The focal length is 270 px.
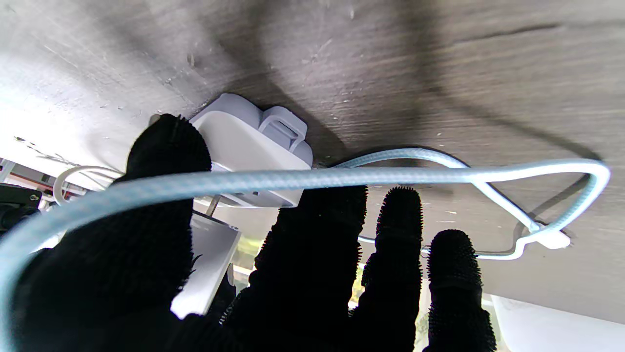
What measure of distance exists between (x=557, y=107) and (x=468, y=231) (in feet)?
0.422

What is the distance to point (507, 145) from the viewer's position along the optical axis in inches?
3.21

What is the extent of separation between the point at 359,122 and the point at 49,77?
0.149 m

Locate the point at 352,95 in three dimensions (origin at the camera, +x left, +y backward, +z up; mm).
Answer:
(-14, -80, 27)

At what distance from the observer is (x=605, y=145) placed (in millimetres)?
68

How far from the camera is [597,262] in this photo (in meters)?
0.157

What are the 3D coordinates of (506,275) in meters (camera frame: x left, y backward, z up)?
(-0.202, -0.266, -0.089)

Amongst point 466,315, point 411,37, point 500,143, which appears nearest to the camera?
point 411,37

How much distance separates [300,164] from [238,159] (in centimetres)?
2.4

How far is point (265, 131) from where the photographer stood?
9.9cm

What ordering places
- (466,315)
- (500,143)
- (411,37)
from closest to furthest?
(411,37)
(500,143)
(466,315)

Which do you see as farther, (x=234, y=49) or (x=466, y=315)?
(x=466, y=315)

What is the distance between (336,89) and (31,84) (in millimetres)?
172

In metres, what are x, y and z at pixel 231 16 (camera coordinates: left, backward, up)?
(0.018, -0.064, 0.041)

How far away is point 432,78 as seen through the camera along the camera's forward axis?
6.6 centimetres

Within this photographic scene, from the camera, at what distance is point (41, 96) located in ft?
0.510

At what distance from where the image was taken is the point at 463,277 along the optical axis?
4.61 inches

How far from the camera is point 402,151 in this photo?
9.8cm

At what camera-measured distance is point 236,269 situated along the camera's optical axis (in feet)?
2.220

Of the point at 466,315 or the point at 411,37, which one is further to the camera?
the point at 466,315

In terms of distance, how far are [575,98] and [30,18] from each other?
0.521 feet

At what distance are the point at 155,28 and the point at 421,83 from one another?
75 mm

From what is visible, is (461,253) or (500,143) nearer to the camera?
(500,143)
